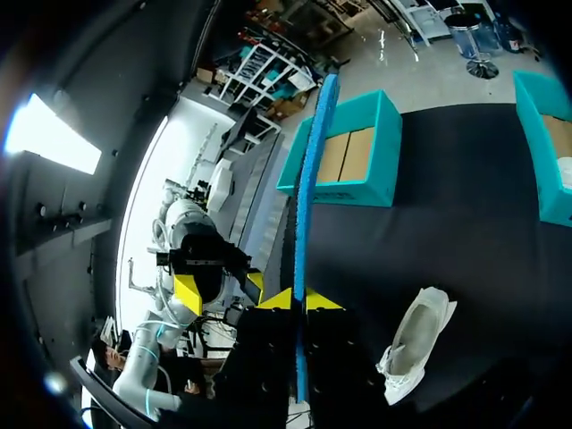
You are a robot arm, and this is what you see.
(1) How far off is the spot at pixel x=247, y=164 from whoever took this picture?
Solution: 159.7cm
(2) Which is further off, the spot at pixel x=325, y=73 or the spot at pixel x=336, y=243?
Solution: the spot at pixel x=325, y=73
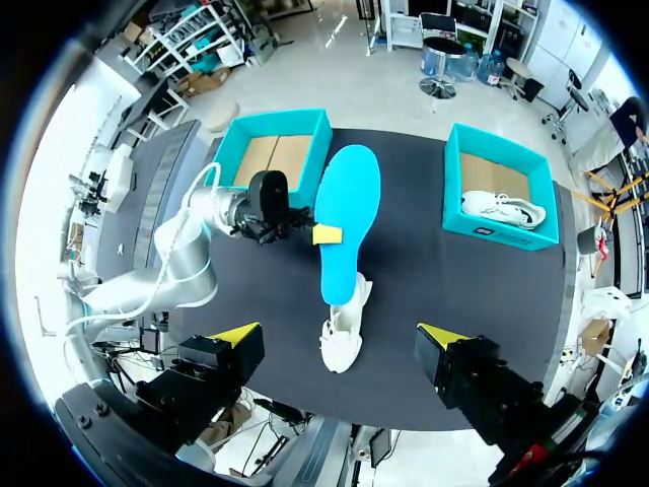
(3) How far off is the spot at pixel x=270, y=358 from whoever took this picture?
Solution: 60.1cm
(4) Which is further off, the spot at pixel x=254, y=92 or the spot at pixel x=346, y=248?
Solution: the spot at pixel x=254, y=92
